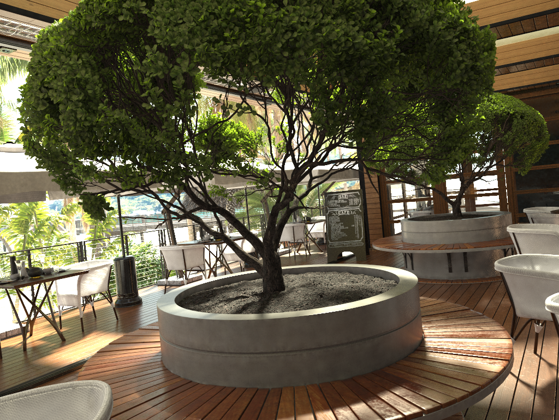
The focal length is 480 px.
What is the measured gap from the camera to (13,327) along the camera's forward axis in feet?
19.8

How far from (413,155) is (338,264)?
3195 mm

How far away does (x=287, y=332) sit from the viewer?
228 cm

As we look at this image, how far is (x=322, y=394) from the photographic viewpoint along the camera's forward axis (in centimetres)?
219

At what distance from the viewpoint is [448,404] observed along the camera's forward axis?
6.45 ft

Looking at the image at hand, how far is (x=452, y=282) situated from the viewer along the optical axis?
662 centimetres

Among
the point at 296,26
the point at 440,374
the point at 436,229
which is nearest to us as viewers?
the point at 296,26

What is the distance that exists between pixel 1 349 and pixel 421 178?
5.53 metres

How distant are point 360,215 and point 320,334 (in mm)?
7502

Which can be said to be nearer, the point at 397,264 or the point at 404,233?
the point at 404,233

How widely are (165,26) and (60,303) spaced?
5.30m

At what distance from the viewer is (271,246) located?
2876 mm

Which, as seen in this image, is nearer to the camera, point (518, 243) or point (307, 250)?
point (518, 243)

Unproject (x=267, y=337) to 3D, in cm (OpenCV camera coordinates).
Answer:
(-6, 64, 229)

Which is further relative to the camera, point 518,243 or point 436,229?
point 436,229

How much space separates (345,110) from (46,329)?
5777mm

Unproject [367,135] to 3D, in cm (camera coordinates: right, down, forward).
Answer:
(34, -25, 184)

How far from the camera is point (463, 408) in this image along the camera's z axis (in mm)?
2010

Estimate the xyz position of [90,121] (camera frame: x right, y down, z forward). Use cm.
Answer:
(-71, -30, 183)

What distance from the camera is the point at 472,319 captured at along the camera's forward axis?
308 centimetres

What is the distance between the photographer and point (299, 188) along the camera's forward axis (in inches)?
701

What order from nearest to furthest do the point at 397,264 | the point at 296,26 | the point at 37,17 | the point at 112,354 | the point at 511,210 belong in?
1. the point at 296,26
2. the point at 112,354
3. the point at 37,17
4. the point at 397,264
5. the point at 511,210

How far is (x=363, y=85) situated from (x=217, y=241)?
6.49 m
